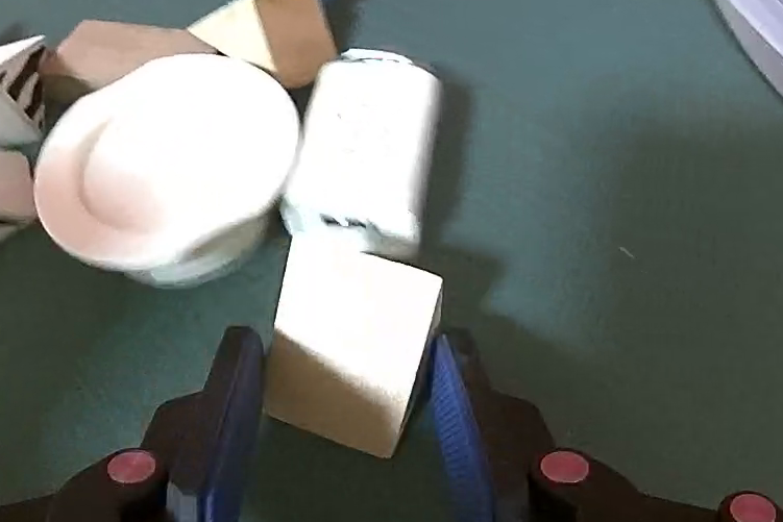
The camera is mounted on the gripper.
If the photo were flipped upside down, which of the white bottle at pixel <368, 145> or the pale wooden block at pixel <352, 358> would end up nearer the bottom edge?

The white bottle

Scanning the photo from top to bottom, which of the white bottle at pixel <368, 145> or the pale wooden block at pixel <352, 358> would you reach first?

The white bottle

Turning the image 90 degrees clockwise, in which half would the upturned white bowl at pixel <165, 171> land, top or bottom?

Top

